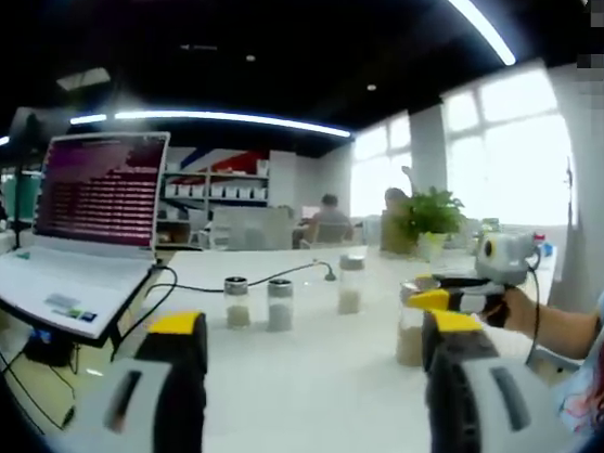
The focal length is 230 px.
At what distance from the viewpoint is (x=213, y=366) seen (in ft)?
0.836

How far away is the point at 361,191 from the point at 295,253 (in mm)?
3424

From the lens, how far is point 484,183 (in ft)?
6.326

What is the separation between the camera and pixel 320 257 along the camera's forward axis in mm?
1116

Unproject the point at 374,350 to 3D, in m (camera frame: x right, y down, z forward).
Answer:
(0.113, 0.201, 0.310)

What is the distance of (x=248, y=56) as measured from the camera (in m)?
1.874

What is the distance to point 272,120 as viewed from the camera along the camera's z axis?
363.3cm

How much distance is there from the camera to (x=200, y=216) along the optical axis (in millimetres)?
3322

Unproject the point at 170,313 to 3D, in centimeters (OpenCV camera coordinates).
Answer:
(-27.7, 18.5, 39.2)

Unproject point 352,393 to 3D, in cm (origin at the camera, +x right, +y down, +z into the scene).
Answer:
(5.7, 20.4, 21.4)

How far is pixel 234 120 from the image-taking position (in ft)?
14.356

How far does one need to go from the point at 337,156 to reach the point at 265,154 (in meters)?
1.814

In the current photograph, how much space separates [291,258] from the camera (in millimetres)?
1085

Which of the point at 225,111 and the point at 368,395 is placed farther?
the point at 225,111

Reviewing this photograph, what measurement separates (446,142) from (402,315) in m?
3.024

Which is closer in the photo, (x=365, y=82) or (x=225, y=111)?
(x=365, y=82)

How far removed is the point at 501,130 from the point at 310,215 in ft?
9.607

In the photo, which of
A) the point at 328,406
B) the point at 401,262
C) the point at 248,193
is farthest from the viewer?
the point at 248,193

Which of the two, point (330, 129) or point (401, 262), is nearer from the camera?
point (401, 262)

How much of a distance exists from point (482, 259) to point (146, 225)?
54.3cm

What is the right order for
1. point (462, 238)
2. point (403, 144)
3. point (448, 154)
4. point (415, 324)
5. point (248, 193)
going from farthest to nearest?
point (248, 193) > point (403, 144) > point (448, 154) > point (462, 238) > point (415, 324)

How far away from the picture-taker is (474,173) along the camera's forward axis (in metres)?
2.053

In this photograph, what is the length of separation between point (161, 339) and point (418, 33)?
2.714 m
